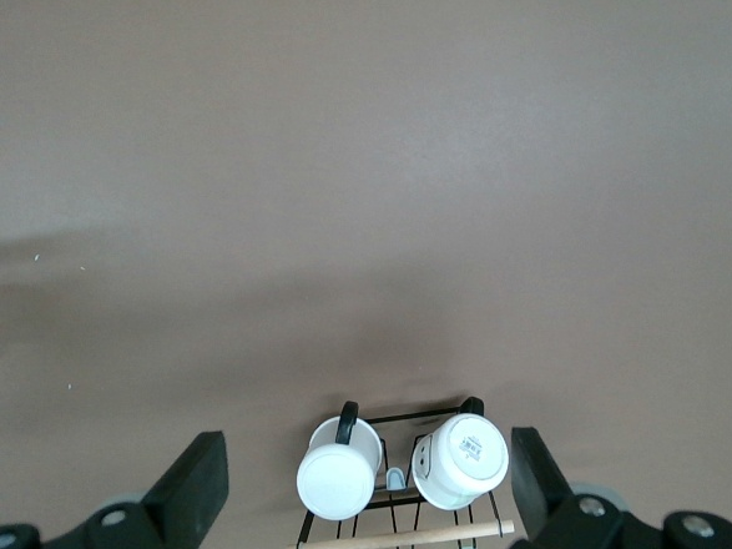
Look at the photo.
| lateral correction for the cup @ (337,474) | Left |
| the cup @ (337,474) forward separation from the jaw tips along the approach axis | 33.9 centimetres |
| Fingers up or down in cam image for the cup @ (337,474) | Down |
